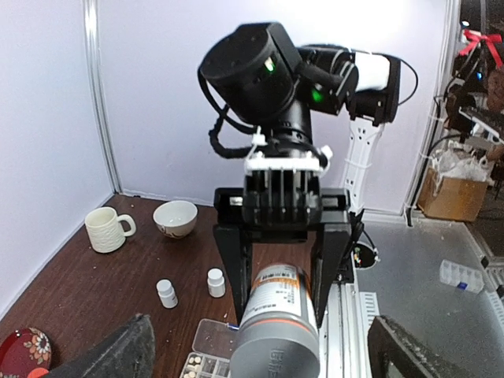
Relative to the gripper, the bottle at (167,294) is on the left.
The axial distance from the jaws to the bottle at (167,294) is 28.5 cm.
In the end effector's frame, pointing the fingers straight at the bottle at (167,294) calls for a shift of 18.2 cm left and 27.9 cm down.
